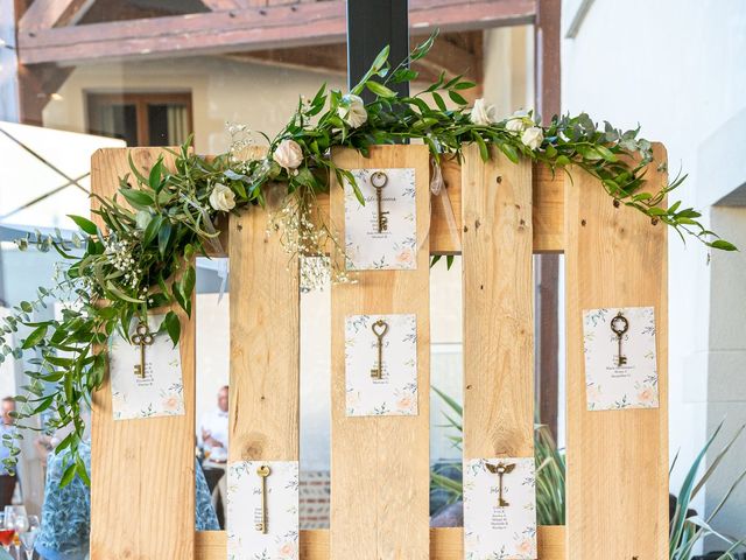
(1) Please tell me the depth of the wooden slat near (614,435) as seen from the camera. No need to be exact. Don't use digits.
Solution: one hundred seventy-four centimetres
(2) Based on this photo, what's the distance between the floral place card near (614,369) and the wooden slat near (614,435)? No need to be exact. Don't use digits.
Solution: nine centimetres
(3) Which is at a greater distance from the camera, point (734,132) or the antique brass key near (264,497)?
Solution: point (734,132)
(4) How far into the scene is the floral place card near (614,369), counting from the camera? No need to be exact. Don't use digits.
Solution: one hundred seventy-four centimetres
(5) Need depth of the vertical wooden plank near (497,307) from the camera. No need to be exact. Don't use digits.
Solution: one hundred seventy-five centimetres
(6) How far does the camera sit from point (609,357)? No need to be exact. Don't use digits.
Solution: one hundred seventy-four centimetres
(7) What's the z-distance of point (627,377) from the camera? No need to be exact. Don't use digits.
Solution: one hundred seventy-four centimetres
